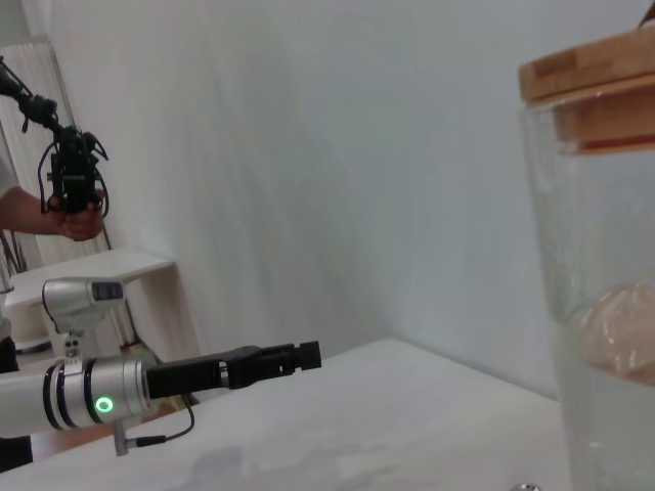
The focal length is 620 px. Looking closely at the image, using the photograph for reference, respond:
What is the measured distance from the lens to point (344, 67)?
896 millimetres

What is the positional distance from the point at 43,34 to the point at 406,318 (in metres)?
2.906

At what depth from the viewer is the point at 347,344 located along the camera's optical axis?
44.32 inches

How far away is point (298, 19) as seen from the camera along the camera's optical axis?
3.205ft

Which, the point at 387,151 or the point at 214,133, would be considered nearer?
the point at 387,151

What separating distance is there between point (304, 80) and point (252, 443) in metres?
0.586

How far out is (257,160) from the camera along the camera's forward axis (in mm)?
1274

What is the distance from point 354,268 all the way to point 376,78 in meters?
0.325

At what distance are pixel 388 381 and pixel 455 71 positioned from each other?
1.278ft

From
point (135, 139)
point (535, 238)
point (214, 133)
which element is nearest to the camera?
point (535, 238)

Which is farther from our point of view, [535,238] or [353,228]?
[353,228]

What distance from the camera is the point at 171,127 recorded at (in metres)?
1.760

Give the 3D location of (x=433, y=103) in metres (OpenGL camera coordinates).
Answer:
(0.119, 0.173, -0.748)

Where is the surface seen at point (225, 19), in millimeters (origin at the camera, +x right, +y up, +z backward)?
(-214, 447, -1227)

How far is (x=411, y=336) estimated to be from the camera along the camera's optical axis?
92.5cm

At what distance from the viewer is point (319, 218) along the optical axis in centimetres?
109.1

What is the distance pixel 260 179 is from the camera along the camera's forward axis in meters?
1.284
